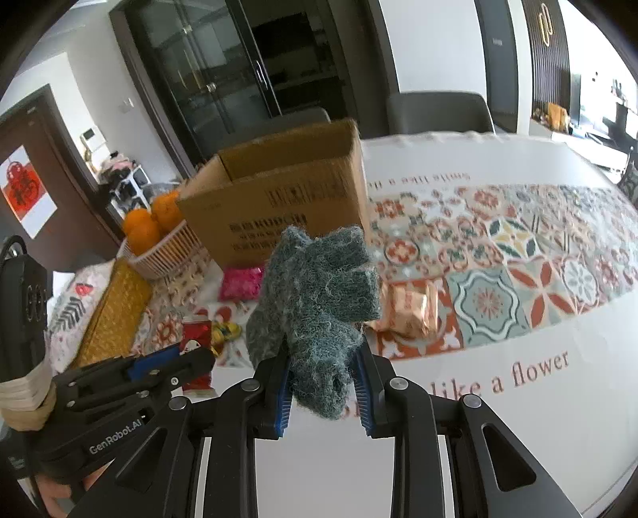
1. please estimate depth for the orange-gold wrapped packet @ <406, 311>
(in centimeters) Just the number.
23.4
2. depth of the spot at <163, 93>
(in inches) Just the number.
42.0
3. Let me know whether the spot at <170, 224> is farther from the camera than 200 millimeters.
yes
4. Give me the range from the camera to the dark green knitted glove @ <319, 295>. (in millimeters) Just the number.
102
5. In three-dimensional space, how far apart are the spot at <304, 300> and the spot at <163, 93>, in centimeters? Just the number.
191.1
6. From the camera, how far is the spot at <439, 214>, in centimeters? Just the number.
35.1
